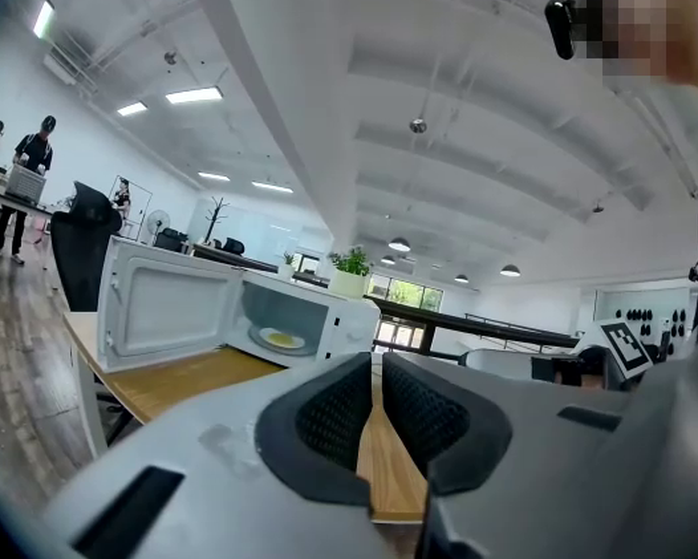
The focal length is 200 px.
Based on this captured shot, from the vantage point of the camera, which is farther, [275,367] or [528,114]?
[528,114]

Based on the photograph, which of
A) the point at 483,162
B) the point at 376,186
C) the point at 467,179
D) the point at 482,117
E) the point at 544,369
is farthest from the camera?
the point at 376,186

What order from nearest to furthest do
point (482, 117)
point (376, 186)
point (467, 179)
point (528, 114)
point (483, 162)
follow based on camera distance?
point (528, 114), point (482, 117), point (483, 162), point (467, 179), point (376, 186)

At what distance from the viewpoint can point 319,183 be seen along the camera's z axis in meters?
2.584

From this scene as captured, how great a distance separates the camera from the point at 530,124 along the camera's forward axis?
1.443 metres

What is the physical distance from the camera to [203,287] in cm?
45.4

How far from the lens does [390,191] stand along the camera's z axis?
4297 mm

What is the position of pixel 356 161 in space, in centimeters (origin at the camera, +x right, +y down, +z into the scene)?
(11.3, -251.4, 382.8)

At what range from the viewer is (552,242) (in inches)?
144.92

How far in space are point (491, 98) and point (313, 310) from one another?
2.979 m

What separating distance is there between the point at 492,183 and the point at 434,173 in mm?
1191

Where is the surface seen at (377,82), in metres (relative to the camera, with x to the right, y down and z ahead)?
(0.307, -2.571, 1.888)

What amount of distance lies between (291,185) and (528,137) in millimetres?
5025

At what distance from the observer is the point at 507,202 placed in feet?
10.930

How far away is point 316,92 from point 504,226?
16.095 ft

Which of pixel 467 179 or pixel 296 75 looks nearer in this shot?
pixel 296 75

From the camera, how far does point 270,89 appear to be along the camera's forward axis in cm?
99.3

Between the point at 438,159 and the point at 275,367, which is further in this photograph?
the point at 438,159

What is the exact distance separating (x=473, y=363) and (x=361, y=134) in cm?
387.4

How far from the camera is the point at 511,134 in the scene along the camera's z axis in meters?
1.866

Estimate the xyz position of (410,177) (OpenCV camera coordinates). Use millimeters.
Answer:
(1304, -2194, 3817)

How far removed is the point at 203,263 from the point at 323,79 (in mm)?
2198

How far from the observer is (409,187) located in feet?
13.676
